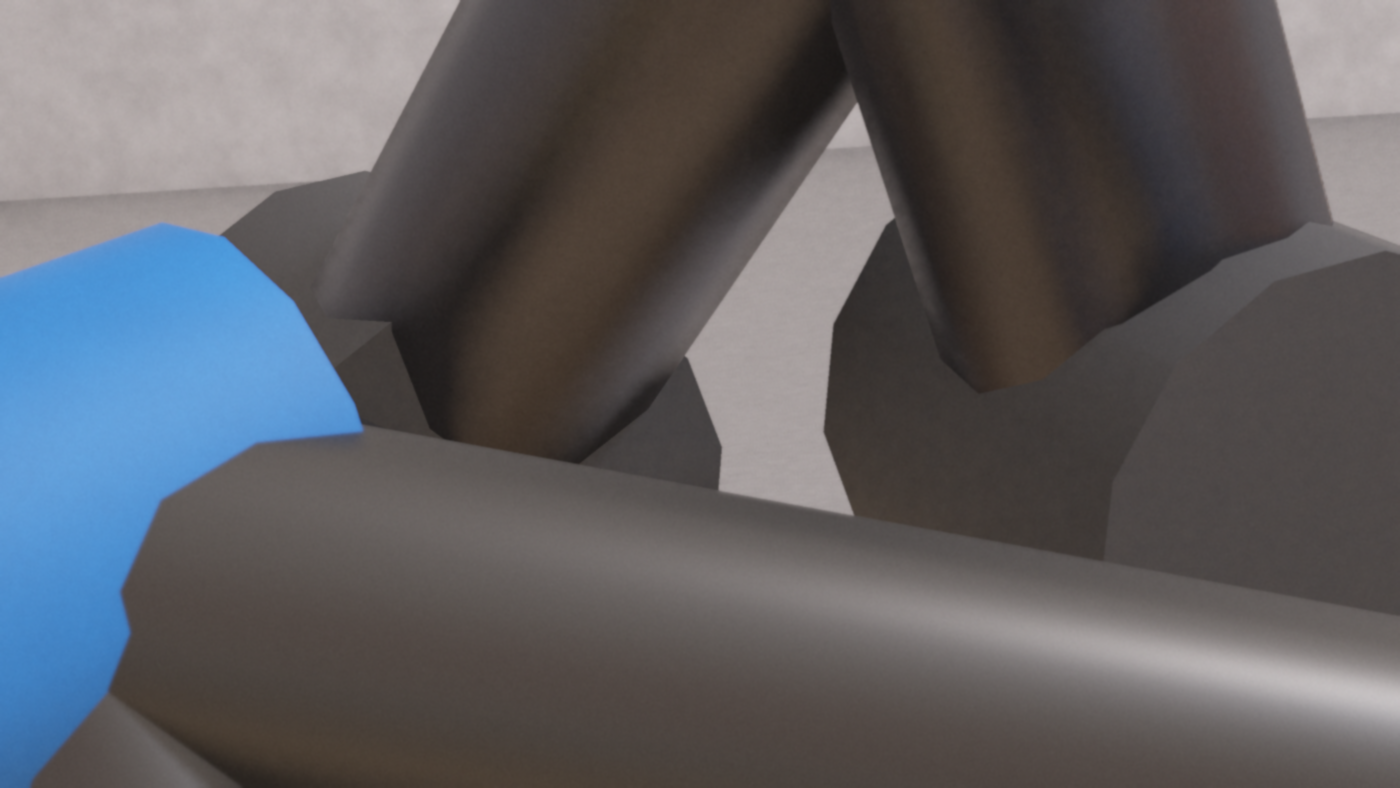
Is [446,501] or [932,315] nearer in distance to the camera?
[446,501]

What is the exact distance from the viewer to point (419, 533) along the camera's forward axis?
361 mm

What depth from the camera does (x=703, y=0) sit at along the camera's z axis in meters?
0.515

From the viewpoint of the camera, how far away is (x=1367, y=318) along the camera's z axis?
502mm

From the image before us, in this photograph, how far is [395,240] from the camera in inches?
23.19

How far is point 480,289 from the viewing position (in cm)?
57.7

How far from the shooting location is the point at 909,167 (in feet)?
1.687

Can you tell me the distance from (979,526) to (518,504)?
0.594 ft

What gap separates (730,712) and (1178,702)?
0.176 feet

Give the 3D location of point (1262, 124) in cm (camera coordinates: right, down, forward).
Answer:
(9.5, -4.5, 50.6)

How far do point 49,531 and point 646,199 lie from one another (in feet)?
0.711

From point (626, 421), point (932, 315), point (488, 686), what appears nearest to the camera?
point (488, 686)

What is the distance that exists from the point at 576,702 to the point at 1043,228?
0.177 meters

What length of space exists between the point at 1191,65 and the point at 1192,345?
4.6cm

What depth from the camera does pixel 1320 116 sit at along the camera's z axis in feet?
13.580

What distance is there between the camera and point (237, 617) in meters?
0.356

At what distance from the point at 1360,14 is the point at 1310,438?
369.4 cm

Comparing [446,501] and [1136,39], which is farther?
[1136,39]

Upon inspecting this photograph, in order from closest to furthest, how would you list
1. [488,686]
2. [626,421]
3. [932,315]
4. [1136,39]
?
[488,686], [1136,39], [932,315], [626,421]

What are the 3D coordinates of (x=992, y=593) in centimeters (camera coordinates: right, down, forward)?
(3.6, 2.4, 36.5)

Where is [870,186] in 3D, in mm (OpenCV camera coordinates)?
(235, -286, 4130)

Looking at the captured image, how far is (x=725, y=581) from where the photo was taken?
0.362m
